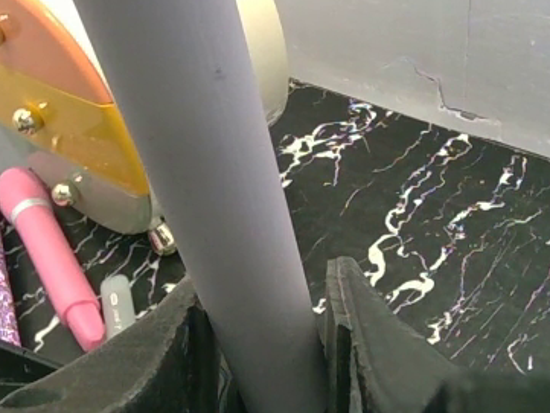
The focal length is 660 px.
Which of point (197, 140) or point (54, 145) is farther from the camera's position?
point (54, 145)

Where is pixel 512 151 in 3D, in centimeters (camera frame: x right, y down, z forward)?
(21.6, -5.0, 58.9)

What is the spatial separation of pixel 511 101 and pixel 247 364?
54.0 centimetres

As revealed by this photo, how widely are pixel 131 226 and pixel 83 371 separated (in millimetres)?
475

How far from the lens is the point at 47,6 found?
42.1 cm

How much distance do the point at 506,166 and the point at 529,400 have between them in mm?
578

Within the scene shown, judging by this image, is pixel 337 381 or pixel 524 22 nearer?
pixel 337 381

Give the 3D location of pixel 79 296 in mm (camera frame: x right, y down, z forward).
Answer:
(-151, 70, 522)

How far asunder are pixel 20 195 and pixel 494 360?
17.01 inches

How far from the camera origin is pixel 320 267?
533mm

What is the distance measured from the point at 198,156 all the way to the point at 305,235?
1.561 feet

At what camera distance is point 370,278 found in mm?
516

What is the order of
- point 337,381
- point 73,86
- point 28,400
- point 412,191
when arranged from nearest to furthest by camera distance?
1. point 28,400
2. point 337,381
3. point 73,86
4. point 412,191

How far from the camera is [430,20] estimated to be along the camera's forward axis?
600mm

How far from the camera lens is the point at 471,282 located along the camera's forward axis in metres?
0.493

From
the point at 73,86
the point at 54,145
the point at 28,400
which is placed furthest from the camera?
the point at 54,145

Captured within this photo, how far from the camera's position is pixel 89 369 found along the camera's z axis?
8.5 cm

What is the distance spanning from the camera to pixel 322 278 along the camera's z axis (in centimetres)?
52.5

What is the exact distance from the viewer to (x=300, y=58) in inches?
29.22

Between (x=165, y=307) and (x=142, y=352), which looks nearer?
(x=142, y=352)

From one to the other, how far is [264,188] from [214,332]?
0.106 ft

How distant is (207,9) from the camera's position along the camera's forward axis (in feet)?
0.261

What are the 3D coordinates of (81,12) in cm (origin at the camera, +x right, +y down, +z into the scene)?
(-2.4, -2.4, 8.1)
